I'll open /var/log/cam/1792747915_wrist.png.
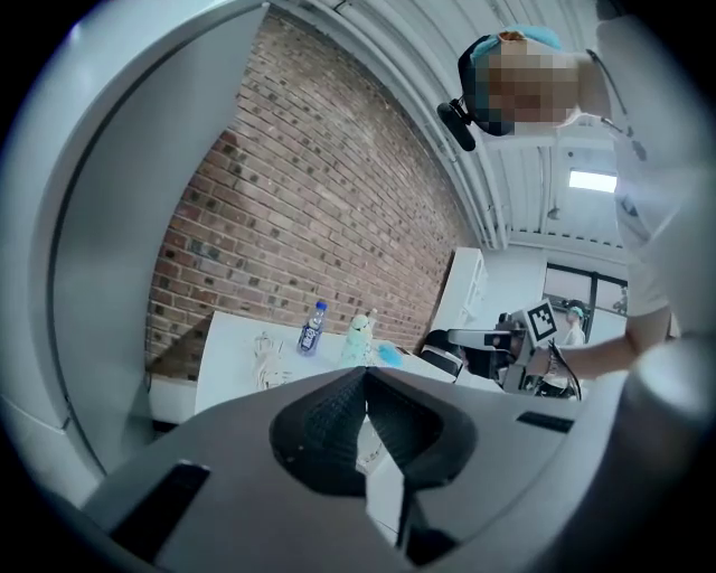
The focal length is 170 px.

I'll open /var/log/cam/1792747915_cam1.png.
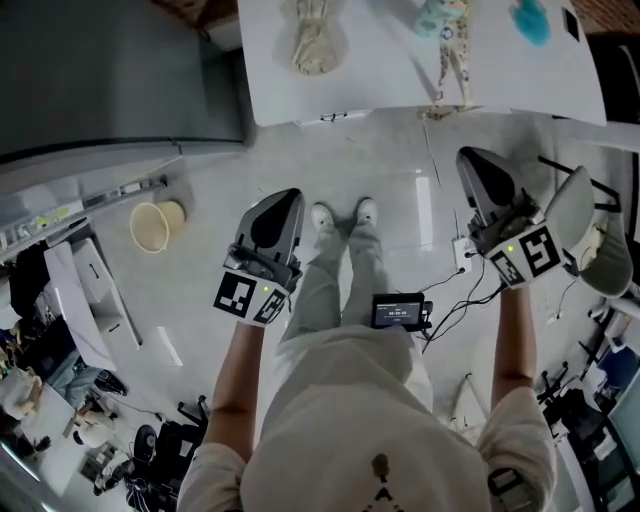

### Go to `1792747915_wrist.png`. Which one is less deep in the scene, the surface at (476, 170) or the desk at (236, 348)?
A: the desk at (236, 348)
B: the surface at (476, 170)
A

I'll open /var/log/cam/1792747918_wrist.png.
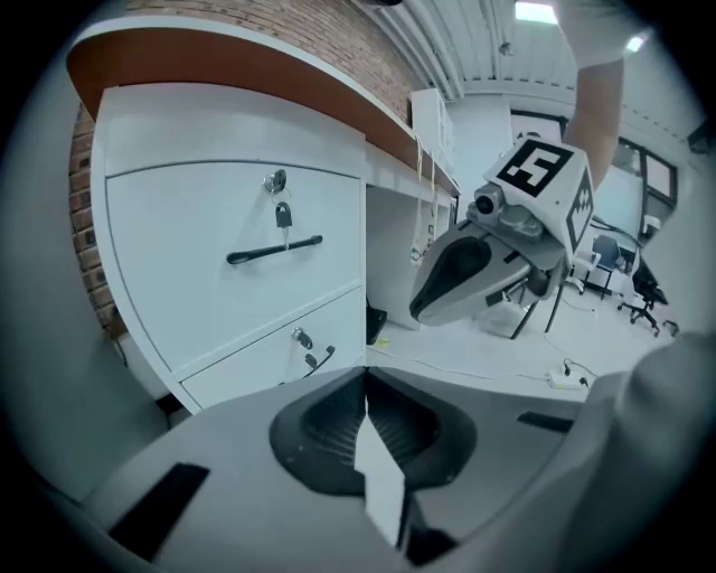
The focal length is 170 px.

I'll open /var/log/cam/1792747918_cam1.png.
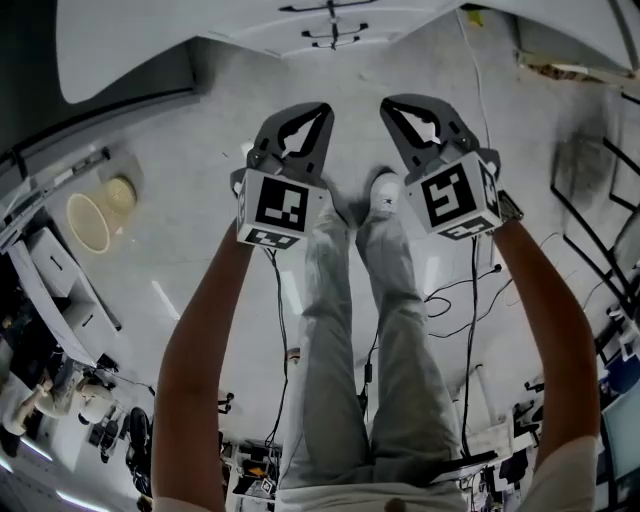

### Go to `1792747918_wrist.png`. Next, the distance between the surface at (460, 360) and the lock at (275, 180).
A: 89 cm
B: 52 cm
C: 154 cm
A

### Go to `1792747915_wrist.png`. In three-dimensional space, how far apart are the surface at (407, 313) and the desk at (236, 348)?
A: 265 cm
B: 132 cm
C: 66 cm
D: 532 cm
B

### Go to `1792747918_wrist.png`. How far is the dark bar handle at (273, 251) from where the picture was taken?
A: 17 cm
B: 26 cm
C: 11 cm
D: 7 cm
A

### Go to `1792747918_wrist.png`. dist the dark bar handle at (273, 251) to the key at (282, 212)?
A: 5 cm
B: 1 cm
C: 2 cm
A

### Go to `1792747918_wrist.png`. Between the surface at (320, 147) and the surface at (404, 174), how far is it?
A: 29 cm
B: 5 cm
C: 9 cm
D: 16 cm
A

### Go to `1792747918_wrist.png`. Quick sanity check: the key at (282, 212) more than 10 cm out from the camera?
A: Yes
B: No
A

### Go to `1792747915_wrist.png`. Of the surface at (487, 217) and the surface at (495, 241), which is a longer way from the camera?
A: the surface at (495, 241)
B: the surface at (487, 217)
A

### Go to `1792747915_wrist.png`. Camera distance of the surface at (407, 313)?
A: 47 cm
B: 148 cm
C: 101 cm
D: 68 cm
B

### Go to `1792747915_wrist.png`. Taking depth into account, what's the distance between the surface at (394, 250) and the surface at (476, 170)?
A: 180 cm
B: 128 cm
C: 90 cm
B

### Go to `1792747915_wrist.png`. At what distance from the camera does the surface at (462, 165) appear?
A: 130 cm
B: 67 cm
A

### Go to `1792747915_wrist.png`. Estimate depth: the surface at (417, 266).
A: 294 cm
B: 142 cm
B

